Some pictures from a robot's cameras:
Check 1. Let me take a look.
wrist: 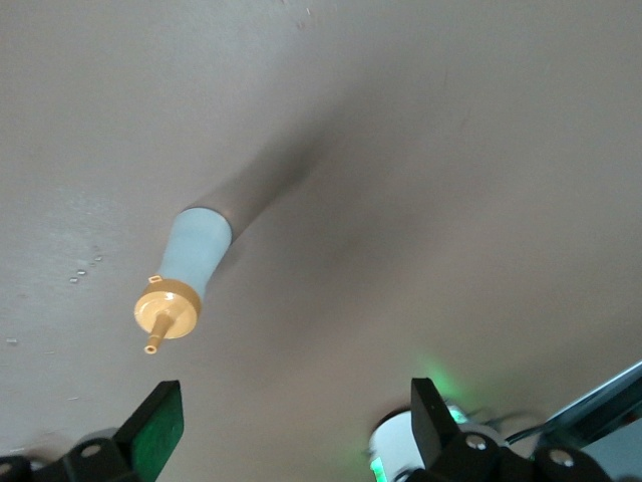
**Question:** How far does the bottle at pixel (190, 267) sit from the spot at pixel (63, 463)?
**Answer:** That's roughly 28.1 cm.

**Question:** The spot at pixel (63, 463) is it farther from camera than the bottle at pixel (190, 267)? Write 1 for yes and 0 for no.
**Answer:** 0

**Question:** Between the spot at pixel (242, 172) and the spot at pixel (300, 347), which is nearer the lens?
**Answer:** The spot at pixel (242, 172), it seems.

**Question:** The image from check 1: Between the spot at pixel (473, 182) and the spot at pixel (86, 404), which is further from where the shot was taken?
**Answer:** Looks like the spot at pixel (86, 404).

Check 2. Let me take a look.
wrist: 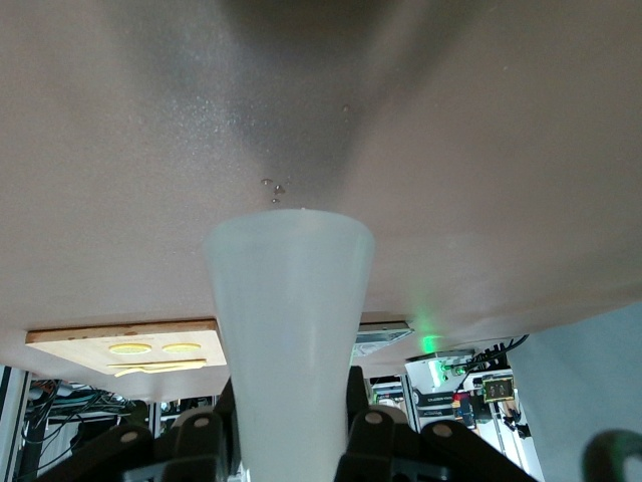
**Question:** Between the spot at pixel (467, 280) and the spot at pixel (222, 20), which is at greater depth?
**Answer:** The farther one is the spot at pixel (467, 280).

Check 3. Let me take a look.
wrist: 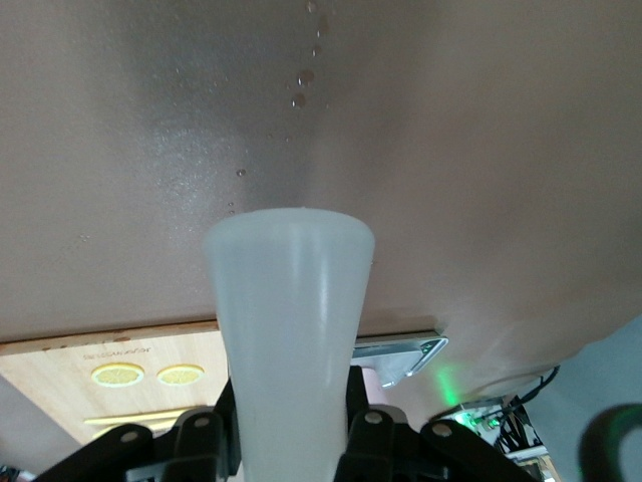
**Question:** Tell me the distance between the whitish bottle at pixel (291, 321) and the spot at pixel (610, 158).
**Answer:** Looks like 41.0 cm.

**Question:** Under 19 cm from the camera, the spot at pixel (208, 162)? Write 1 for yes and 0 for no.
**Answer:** 0

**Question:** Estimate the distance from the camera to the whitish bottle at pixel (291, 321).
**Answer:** About 13.5 cm from the camera.

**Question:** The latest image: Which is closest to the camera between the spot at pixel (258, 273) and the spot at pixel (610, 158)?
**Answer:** The spot at pixel (258, 273), it seems.

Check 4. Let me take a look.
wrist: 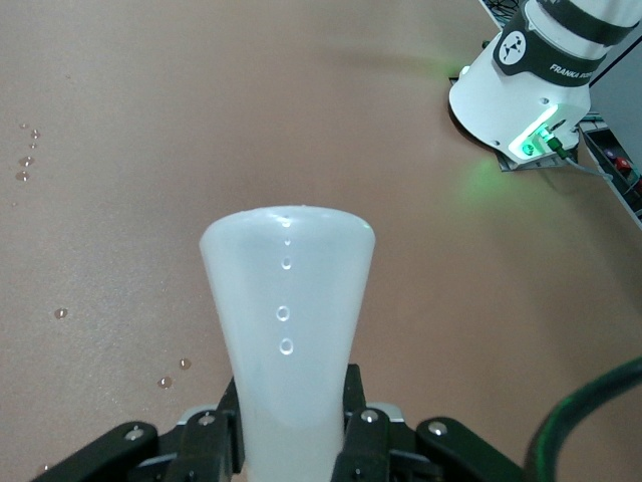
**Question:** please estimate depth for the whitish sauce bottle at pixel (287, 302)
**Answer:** Its depth is about 13.1 cm.

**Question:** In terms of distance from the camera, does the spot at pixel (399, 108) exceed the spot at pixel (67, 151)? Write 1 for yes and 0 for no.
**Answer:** 1

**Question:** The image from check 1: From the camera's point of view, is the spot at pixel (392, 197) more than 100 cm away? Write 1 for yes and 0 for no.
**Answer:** 0

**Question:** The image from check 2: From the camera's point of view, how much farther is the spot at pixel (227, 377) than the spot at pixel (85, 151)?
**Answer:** The spot at pixel (227, 377) sits 91.4 cm further back.

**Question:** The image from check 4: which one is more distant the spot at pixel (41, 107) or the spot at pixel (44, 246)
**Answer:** The spot at pixel (41, 107) lies farther out.

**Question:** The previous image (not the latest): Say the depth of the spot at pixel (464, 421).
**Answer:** Approximately 106.7 cm.

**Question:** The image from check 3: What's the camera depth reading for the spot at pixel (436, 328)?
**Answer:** 62.7 cm.

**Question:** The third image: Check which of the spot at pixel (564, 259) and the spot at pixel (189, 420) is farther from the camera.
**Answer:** The spot at pixel (564, 259) lies farther out.

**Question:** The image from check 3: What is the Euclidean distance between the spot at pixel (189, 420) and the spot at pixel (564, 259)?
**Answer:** Estimated: 56.9 cm.

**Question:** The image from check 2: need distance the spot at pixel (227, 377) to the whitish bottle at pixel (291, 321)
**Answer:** They're about 108.5 cm apart.

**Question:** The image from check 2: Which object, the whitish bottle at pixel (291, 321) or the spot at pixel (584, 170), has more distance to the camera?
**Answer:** The spot at pixel (584, 170) sits farther back.

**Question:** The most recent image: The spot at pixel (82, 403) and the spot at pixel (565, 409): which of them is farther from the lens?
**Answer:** The spot at pixel (565, 409), it's more distant.

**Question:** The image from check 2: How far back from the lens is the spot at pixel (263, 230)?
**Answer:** The depth is 14.1 cm.

